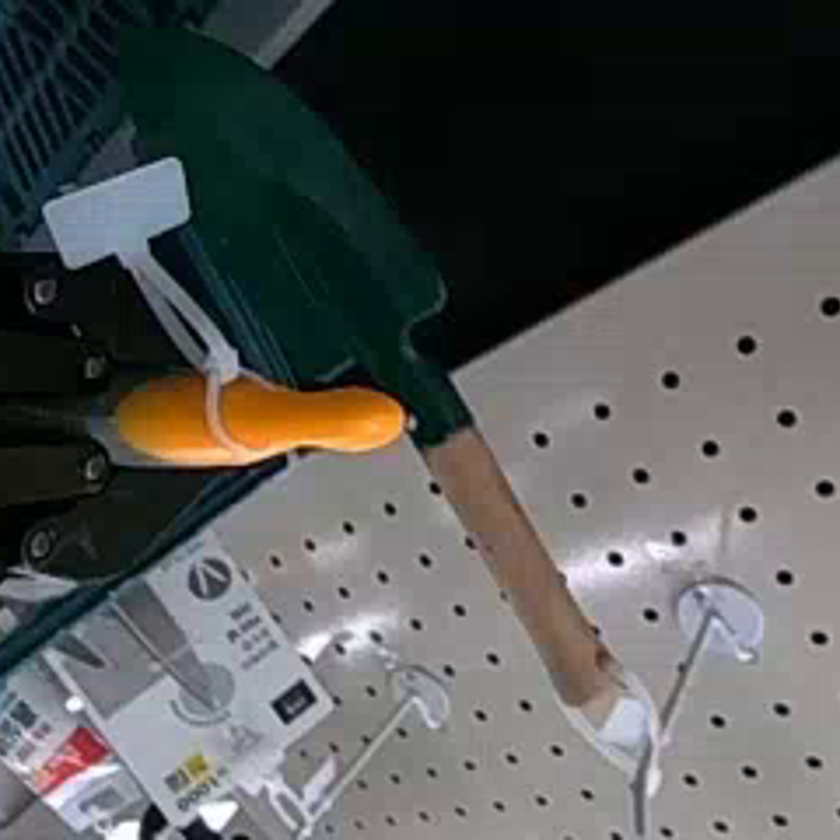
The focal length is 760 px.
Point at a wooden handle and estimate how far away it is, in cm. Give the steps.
Pixel: (460, 463)
Endpoints: (449, 437), (605, 711)
Size in the image = √((605 − 449)² + (711 − 437)²) = 315 px
Physical size ≈ 9.1 cm
Depth = focal length × physical size / size in the image = 760 × 9.1 / 315 = 22.0 cm
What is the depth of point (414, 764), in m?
0.414
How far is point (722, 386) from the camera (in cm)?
26.0
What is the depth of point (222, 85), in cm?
18.5
